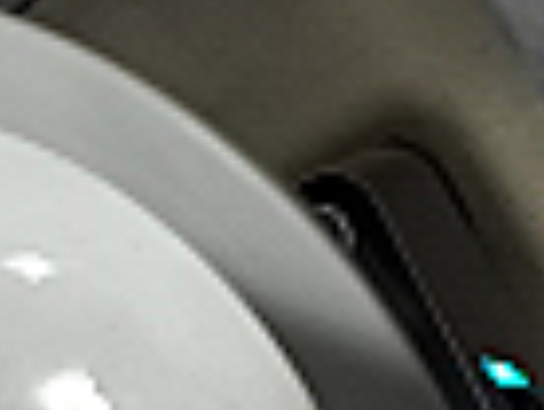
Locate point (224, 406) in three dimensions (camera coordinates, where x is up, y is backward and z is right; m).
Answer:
(-0.039, -0.140, -0.009)

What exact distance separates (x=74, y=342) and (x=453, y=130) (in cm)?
69.1

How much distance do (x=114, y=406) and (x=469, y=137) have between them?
2.252ft

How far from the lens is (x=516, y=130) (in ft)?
2.486

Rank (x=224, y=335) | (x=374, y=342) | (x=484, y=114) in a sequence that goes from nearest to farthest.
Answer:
1. (x=374, y=342)
2. (x=224, y=335)
3. (x=484, y=114)

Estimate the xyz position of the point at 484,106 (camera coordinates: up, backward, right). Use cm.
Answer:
(10.7, -77.2, 22.9)

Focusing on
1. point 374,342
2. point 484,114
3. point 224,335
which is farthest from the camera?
point 484,114

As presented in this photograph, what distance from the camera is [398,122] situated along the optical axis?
0.817m

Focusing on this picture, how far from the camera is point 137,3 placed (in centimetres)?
99.3

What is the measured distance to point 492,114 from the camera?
76.8 centimetres

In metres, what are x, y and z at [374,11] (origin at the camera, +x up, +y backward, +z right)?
(0.226, -0.825, 0.119)

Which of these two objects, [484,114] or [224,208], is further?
[484,114]

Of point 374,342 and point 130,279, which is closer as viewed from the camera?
point 374,342

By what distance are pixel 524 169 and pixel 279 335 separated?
700 mm

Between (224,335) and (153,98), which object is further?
(224,335)

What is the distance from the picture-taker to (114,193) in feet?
0.421

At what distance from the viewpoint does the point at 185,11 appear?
0.953 meters

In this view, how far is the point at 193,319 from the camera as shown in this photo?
0.452 feet

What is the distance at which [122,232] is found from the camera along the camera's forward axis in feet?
0.451

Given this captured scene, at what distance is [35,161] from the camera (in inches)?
5.32

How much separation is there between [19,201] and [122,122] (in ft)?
0.139

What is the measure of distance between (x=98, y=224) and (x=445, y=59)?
0.707 metres
